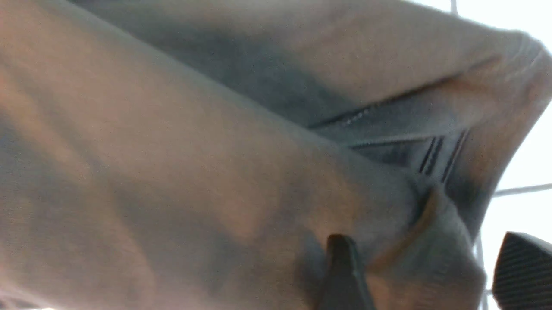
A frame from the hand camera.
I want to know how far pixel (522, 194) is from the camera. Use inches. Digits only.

5.5

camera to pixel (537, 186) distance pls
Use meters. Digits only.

0.138

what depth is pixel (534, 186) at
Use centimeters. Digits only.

13.8

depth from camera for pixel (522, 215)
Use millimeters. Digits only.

140

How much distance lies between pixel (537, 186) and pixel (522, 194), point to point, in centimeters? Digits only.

0.6

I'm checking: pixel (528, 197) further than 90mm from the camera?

yes

